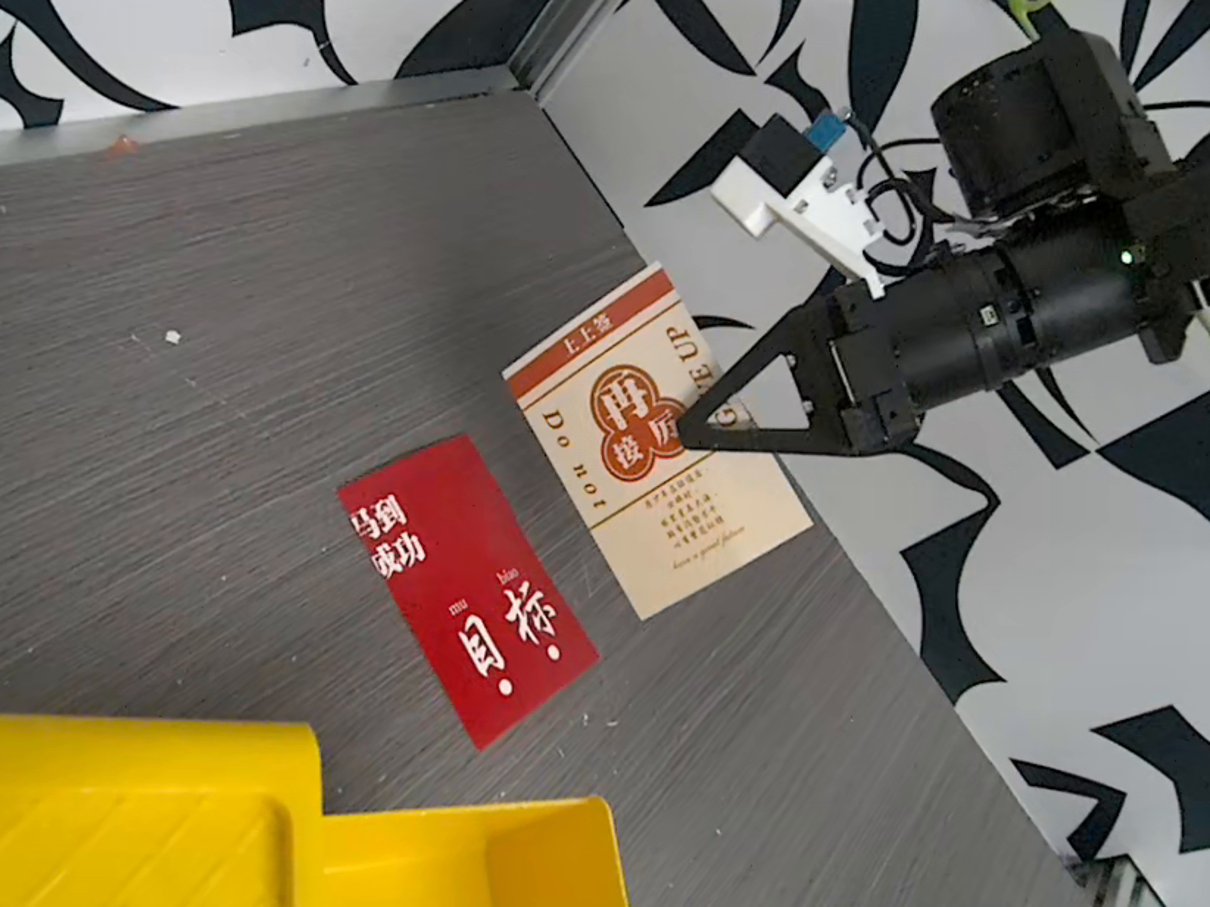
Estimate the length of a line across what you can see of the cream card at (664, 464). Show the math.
Real size ≈ 14.0 cm
Edges: (577, 315), (727, 573)
Apparent size = √((727 - 577)² + (573 - 315)²) = 298 px
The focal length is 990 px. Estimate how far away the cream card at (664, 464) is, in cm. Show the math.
Depth = focal length × real size / apparent size = 990 × 14.0 / 298 = 46.5 cm
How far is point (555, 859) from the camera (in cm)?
36.4
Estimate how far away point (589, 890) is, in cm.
35.0
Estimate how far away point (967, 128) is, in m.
0.410
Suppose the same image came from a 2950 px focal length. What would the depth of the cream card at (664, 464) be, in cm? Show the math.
Depth = focal length × real size / apparent size = 2950 × 14.0 / 298 = 138.6 cm
